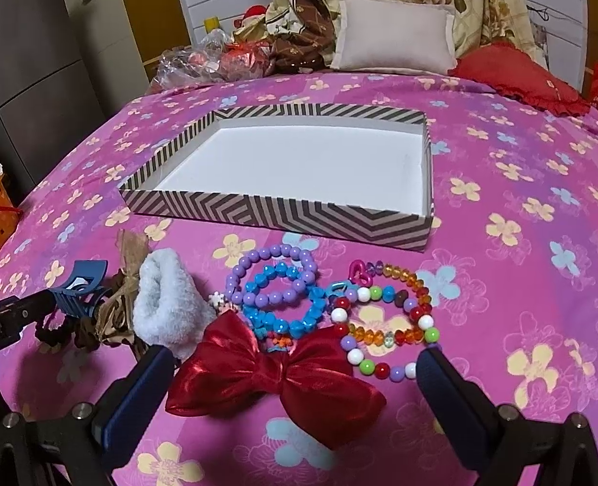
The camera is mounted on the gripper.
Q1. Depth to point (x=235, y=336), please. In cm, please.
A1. It's roughly 15.5 cm from the lens.

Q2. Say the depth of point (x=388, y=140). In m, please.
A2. Approximately 0.353 m.

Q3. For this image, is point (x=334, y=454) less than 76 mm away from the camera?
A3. No.

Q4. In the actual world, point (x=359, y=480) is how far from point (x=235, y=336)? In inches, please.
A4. Estimated: 4.2 in.

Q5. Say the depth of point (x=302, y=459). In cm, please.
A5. Looks like 12.7 cm.

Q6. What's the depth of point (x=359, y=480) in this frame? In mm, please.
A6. About 113 mm.

